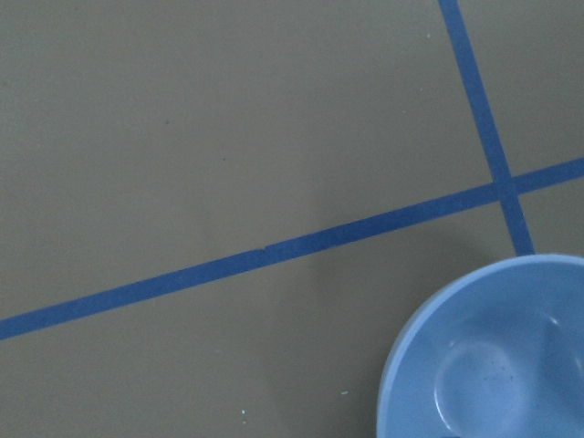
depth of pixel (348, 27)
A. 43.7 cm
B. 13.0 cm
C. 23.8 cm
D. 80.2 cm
C.
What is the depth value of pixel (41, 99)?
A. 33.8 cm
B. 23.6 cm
B.
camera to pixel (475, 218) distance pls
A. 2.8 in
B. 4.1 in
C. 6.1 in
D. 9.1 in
D.
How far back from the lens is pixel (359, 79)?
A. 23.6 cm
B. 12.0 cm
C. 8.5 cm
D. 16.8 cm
A.
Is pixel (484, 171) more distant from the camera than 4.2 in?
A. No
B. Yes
B.
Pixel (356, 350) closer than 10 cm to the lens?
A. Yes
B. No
B.
